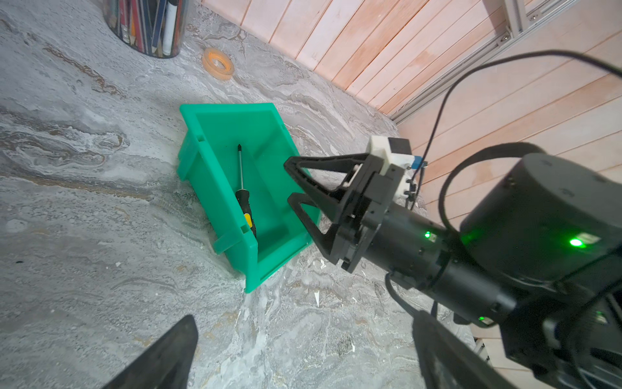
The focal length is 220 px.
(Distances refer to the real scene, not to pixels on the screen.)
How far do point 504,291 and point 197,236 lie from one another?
0.282 metres

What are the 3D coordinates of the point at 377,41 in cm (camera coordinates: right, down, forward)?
(18.6, -37.9, 56.4)

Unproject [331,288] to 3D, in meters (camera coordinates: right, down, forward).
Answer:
(0.040, 0.134, 0.345)

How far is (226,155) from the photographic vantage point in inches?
12.01

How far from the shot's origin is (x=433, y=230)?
7.02 inches

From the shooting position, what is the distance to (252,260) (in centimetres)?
21.3

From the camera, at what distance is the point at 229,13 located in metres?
0.431

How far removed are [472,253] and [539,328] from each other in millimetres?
66

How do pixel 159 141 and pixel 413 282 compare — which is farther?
pixel 159 141

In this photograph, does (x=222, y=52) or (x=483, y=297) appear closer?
(x=483, y=297)

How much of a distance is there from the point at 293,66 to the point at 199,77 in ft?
0.815

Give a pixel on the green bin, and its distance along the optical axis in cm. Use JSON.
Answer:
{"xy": [201, 175], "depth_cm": 23.4}

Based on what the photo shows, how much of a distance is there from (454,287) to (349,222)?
8.9cm

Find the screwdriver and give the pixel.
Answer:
(244,202)

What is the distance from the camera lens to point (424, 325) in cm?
8.6

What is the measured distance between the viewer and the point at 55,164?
0.196 meters

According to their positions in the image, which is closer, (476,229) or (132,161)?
(476,229)

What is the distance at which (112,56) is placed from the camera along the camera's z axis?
10.22 inches

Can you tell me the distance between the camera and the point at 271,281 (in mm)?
287
